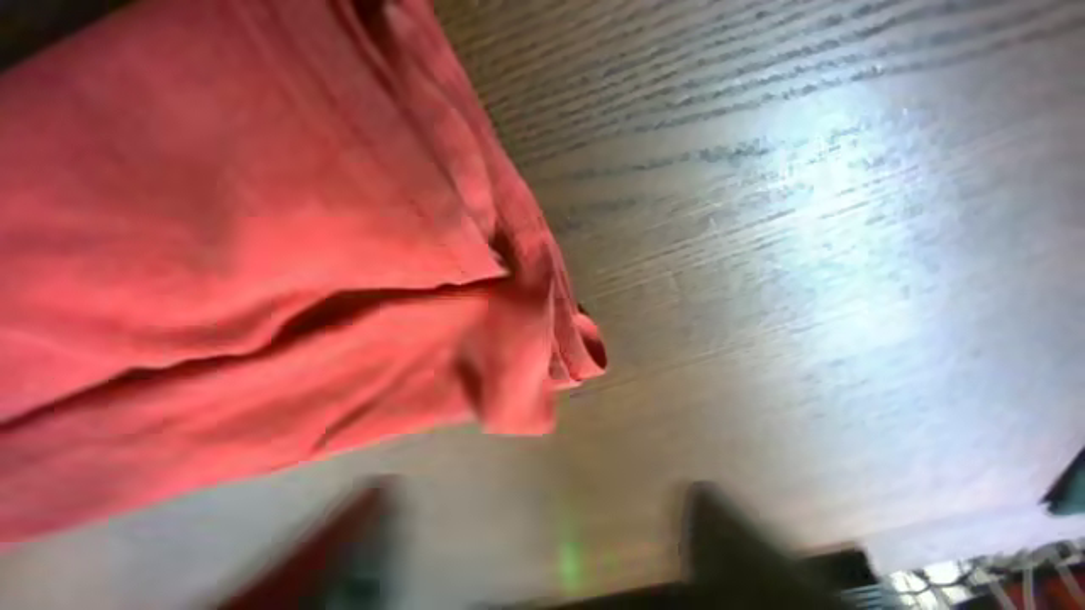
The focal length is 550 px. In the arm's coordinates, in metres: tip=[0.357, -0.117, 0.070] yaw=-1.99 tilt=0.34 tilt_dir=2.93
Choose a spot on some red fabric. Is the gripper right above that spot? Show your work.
Red fabric: at (283, 287)
Going straight down, the gripper lands at: (521, 280)
Gap right in the picture ~ -0.057 m
Gap up in the picture ~ 0.003 m
Picture right, in the arm's axes = (cos(yaw), sin(yaw)) = (cos(-1.99), sin(-1.99)) = (-0.407, -0.913)
Picture up, in the arm's axes = (-sin(yaw), cos(yaw)) = (0.913, -0.407)
Move = gap right * picture right + gap up * picture up = -0.057 * (-0.407, -0.913) + 0.003 * (0.913, -0.407) = (0.026, 0.051) m
Goal = tip + move = (0.357, -0.117) + (0.026, 0.051) = (0.383, -0.066) m
Length of the move = sqrt(0.026**2 + 0.051**2) = 0.057 m
Lined up (within 0.02 m)? 0.057 >= 0.02, so no
